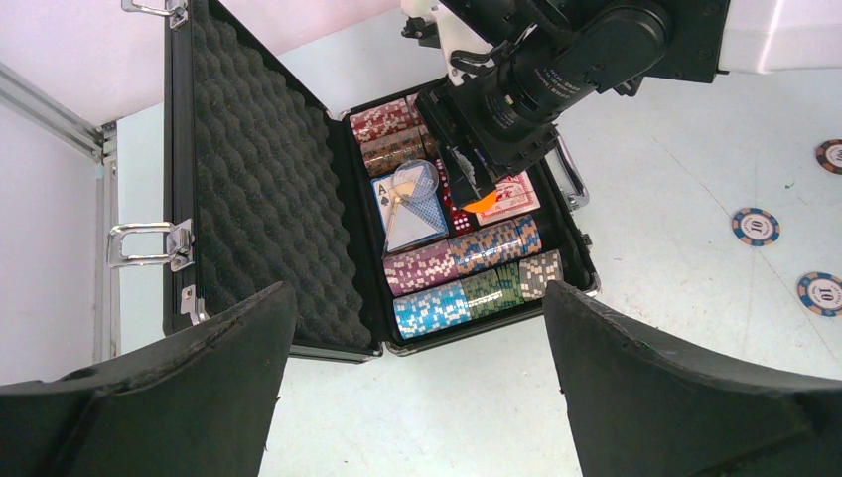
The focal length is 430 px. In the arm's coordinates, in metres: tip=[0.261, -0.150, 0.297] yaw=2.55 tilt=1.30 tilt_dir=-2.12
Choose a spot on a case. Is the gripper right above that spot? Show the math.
Case: pixel (214, 74)
Where the gripper would land: (473, 378)
Error right in the picture ≈ -0.174 m
Error up in the picture ≈ 0.207 m
Picture right, in the arm's axes = (cos(yaw), sin(yaw)) = (cos(2.55), sin(2.55)) = (-0.830, 0.558)
Picture up, in the arm's axes = (-sin(yaw), cos(yaw)) = (-0.558, -0.830)
Move = error right × picture right + error up × picture up = -0.174 × (-0.830, 0.558) + 0.207 × (-0.558, -0.830) = (0.029, -0.269) m
Goal = tip + move = (0.261, -0.150) + (0.029, -0.269) = (0.290, -0.419) m
Distance to move = √(0.029² + (-0.269)²) = 0.271 m
Lined up (within 0.02 m)? 0.271 ≥ 0.02, so no
